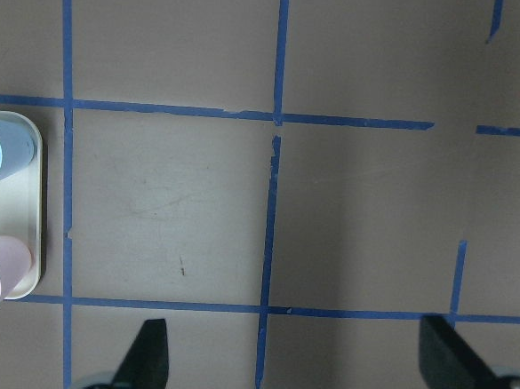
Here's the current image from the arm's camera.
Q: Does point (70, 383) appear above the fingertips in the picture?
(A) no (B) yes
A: A
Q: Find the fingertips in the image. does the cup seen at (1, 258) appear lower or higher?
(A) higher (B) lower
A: A
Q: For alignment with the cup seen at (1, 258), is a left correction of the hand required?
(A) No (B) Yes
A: B
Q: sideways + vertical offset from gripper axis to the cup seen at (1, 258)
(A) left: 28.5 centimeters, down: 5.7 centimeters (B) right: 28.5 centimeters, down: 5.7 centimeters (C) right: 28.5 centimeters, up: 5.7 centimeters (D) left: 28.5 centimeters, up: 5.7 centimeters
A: A
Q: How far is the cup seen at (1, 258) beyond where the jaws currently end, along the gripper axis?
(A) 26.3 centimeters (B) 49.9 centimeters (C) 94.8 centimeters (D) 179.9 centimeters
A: A
